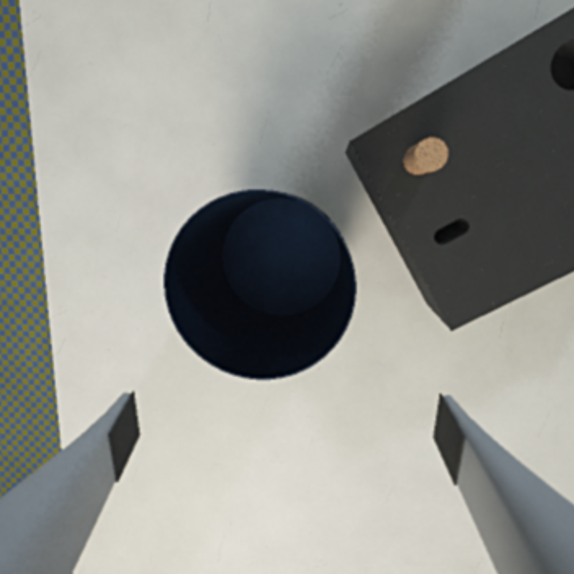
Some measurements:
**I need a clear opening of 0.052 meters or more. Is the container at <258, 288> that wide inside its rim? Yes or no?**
Yes

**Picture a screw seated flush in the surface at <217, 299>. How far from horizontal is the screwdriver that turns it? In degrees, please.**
About 3 degrees

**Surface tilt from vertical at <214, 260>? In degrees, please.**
About 4 degrees

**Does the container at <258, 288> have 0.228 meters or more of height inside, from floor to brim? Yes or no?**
No

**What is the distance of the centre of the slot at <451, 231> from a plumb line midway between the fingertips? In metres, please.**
About 0.103 meters

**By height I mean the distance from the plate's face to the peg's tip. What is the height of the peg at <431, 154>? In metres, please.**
About 0.036 meters

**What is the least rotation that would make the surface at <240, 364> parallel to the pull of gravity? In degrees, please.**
About 0 degrees

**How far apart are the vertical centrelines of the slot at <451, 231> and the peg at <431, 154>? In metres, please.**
About 0.052 meters

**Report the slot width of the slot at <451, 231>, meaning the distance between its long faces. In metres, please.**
About 0.011 meters

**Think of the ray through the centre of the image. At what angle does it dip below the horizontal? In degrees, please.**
About 77 degrees

